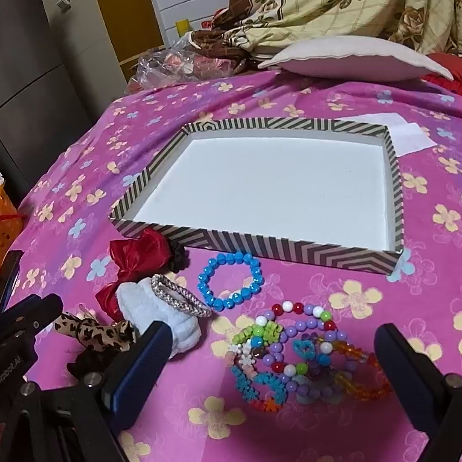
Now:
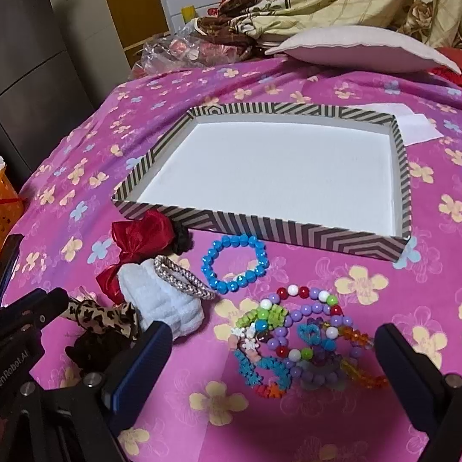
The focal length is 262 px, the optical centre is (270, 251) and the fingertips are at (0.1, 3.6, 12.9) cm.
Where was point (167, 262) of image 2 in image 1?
[164, 281]
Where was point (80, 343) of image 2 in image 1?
[81, 359]
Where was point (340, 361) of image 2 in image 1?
[335, 375]
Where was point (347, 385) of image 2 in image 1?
[343, 398]
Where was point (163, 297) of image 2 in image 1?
[160, 316]
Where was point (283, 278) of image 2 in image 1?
[278, 295]
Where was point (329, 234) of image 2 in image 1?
[322, 251]
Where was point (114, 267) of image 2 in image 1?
[113, 285]
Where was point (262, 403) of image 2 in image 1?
[259, 417]
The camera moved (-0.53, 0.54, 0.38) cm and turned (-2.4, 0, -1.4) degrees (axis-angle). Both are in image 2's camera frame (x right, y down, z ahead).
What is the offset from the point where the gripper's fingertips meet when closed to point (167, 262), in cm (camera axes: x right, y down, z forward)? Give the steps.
Match in image 1: (164, 281)
Lens distortion: small
Corrected for the turn = (164, 281) rotated by (2.4, 0, 1.4) degrees = (164, 267)
Disparity in y = 267 - 262 = 5 px, too small to triangulate
Estimated depth ~ 22.5 cm
Right of the camera ~ -9.4 cm
Down from the camera ~ 1.0 cm
From the fingertips = (right, down, depth) - fingertips = (-9.4, 1.0, 22.5) - (0.1, 3.6, 12.9) = (-9.5, -2.6, 9.6) cm
Between the fingers? no
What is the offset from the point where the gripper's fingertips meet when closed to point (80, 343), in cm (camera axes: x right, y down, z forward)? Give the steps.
Match in image 1: (81, 359)
Lens distortion: too large to triangulate
Estimated depth ~ 17.9 cm
Right of the camera ~ -17.1 cm
Down from the camera ~ 8.2 cm
From the fingertips = (right, down, depth) - fingertips = (-17.1, 8.2, 17.9) - (0.1, 3.6, 12.9) = (-17.2, 4.6, 5.0) cm
Between the fingers? no
